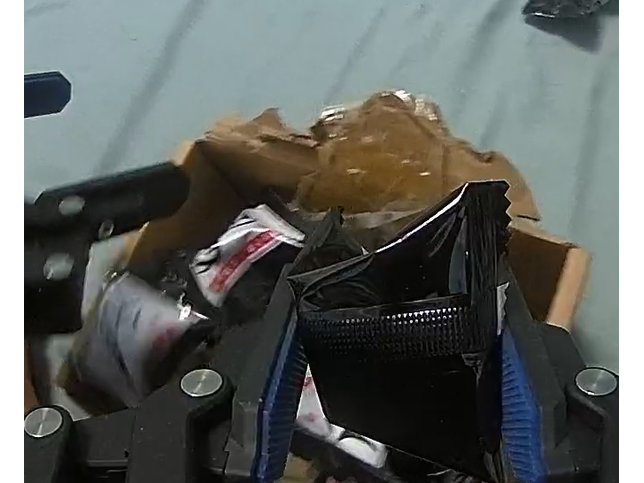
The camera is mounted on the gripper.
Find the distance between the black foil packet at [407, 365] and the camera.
about 4 in
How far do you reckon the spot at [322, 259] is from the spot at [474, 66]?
about 9 in
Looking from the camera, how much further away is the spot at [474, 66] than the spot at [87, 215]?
about 7 in
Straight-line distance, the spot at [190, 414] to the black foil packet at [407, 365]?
about 2 in
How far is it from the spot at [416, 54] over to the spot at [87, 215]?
about 10 in
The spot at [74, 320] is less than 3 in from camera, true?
no
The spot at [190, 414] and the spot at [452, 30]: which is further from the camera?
the spot at [452, 30]
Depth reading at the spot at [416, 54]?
about 13 in
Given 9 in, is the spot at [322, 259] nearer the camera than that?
yes
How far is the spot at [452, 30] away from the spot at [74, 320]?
about 12 in
